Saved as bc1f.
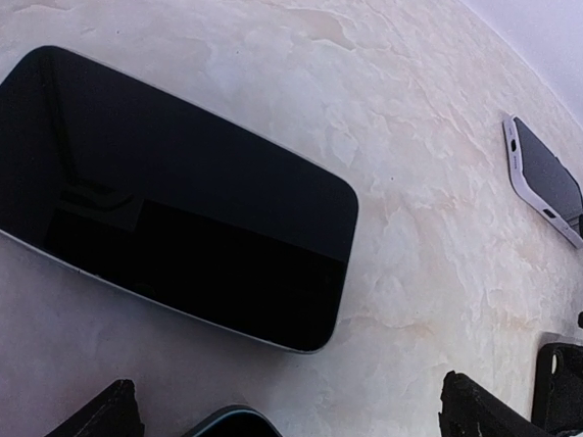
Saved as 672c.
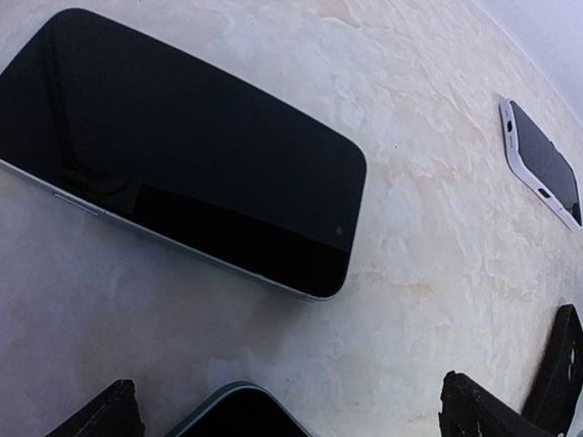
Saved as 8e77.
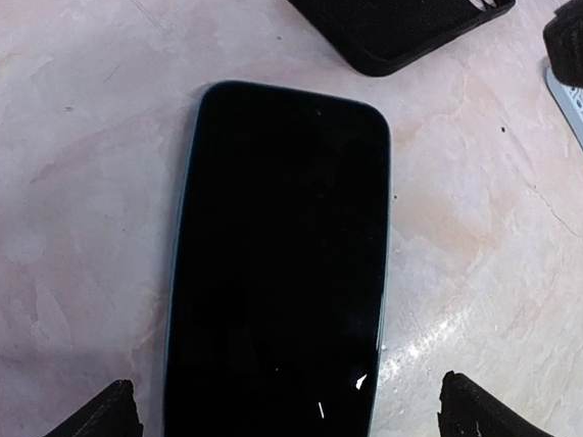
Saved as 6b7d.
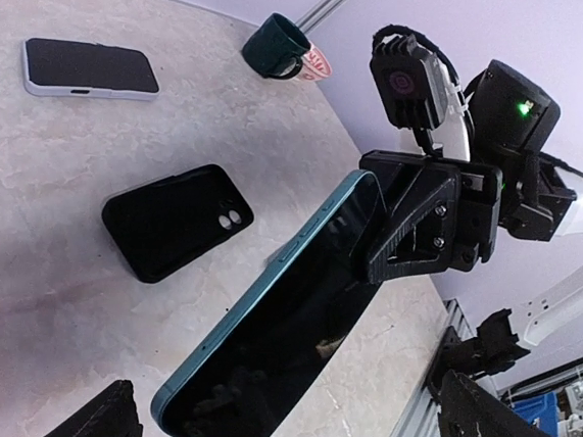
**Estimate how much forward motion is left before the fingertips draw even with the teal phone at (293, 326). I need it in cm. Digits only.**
5.1

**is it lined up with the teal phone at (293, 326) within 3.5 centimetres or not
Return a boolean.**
True

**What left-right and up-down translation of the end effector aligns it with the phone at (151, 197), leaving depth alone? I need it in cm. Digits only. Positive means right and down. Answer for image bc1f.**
(-4.3, -4.7)

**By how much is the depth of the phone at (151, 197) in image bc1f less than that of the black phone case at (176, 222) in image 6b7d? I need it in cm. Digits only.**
19.7

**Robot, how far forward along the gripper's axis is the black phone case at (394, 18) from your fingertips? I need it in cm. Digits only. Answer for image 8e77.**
11.4

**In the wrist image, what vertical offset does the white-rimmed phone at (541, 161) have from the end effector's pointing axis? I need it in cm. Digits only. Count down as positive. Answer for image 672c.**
-2.4

